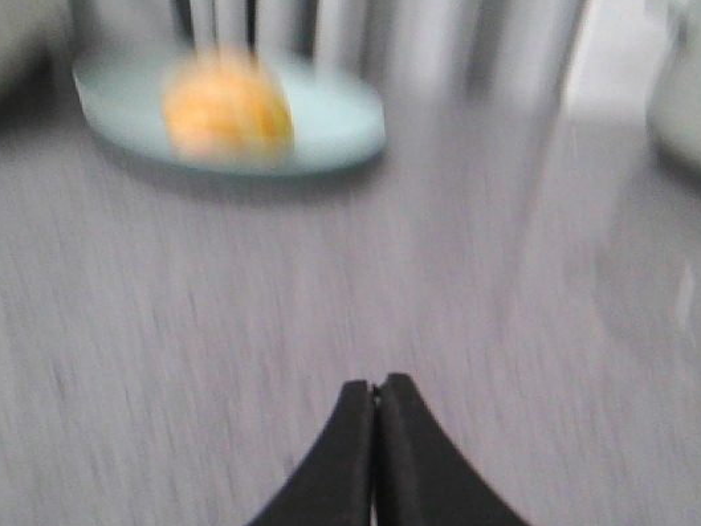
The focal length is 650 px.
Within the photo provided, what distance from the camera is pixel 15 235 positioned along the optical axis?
1.058 ft

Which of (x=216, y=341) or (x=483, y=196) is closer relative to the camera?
(x=216, y=341)

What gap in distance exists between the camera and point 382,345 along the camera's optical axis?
27.8 cm

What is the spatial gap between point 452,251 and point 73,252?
0.637 ft

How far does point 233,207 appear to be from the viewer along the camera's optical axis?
0.380 metres

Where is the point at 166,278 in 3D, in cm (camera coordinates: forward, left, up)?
(30.4, 8.4, -0.7)

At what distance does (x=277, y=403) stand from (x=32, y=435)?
0.079 meters

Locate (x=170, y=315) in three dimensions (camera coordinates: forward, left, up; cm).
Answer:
(27.9, 7.6, -2.2)

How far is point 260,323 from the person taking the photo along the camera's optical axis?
281mm

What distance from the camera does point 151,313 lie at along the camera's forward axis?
0.917 ft

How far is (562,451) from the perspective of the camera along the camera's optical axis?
0.766ft

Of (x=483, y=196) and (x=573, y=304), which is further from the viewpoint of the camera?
(x=483, y=196)

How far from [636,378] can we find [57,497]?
0.734 feet

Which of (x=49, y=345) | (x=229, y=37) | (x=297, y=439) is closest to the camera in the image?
(x=297, y=439)

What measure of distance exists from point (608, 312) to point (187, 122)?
0.872 feet

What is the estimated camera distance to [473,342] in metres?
0.286

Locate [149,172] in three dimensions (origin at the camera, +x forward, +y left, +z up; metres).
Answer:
(0.404, 0.123, 0.055)

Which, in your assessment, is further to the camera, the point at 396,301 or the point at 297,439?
the point at 396,301

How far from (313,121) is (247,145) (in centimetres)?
11.6

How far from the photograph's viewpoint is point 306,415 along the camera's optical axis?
23.6 centimetres

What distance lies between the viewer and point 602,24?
67.0 centimetres

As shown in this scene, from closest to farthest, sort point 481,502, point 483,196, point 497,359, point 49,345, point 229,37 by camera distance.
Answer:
point 481,502
point 49,345
point 497,359
point 483,196
point 229,37

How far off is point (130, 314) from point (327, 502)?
220 mm
